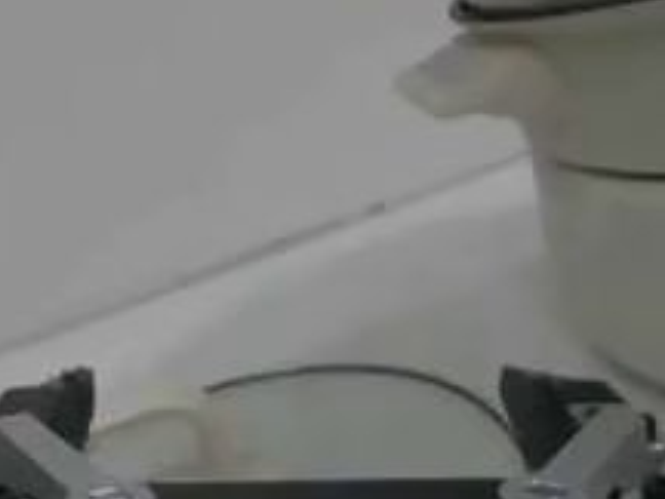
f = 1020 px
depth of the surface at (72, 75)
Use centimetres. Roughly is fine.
about 65 cm
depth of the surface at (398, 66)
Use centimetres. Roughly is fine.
about 68 cm
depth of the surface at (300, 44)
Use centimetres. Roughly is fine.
about 67 cm
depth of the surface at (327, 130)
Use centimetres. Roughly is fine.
about 69 cm
